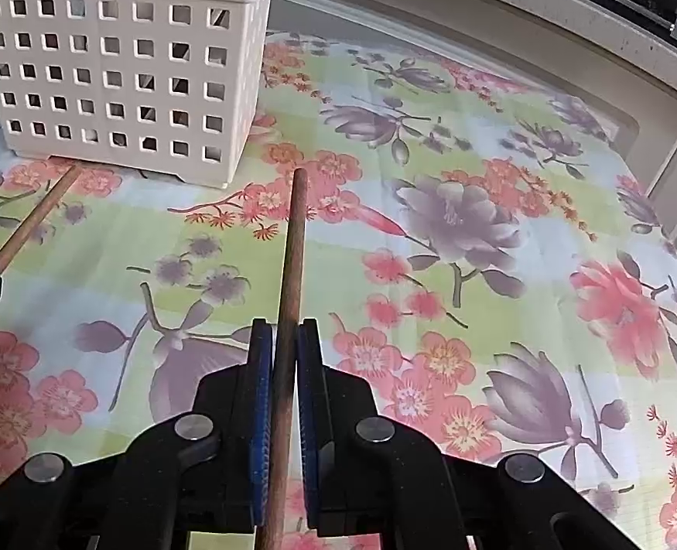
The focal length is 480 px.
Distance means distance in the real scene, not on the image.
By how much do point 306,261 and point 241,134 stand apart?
0.255ft

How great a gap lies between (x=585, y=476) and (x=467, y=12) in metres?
0.553

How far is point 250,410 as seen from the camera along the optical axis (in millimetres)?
87

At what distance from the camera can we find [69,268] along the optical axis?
191mm

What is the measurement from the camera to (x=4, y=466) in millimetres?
129

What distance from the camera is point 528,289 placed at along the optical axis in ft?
0.802

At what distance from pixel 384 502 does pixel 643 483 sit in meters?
0.187

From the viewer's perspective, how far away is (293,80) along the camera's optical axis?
346 millimetres

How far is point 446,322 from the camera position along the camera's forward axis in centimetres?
21.9

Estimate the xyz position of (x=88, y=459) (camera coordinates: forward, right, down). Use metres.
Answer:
(0.142, -0.085, 0.068)

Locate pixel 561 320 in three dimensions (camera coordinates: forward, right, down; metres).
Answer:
(0.235, 0.119, 0.027)

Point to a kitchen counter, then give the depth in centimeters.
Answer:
(616, 33), 43.5 centimeters

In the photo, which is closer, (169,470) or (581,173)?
(169,470)

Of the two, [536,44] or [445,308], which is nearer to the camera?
[445,308]

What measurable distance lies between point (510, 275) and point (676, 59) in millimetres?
423

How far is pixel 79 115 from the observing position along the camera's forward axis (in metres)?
0.208

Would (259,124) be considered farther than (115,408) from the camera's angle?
Yes

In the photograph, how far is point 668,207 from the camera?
546 mm
